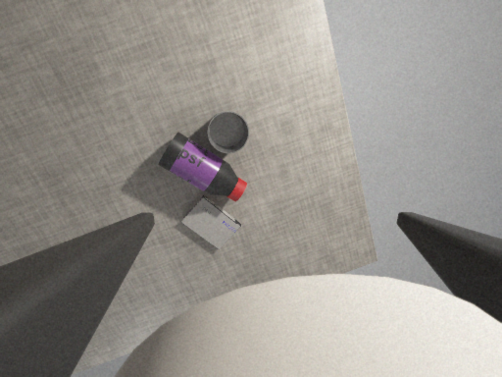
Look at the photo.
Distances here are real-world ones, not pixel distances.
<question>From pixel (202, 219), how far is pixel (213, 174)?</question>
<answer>~8.4 cm</answer>
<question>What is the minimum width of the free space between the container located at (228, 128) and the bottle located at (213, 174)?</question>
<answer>~1.0 cm</answer>
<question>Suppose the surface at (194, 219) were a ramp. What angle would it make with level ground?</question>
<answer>~0 deg</answer>
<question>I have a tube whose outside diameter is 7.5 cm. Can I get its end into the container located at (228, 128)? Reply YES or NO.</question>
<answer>NO</answer>
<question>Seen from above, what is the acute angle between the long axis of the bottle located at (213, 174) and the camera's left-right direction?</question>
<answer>~34 deg</answer>
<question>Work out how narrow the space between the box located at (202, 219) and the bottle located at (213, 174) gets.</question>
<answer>~1.4 cm</answer>
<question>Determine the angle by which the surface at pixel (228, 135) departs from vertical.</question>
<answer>~90 deg</answer>
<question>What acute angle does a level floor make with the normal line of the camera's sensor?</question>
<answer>~72 deg</answer>
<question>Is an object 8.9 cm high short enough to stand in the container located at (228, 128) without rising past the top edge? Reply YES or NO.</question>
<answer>NO</answer>
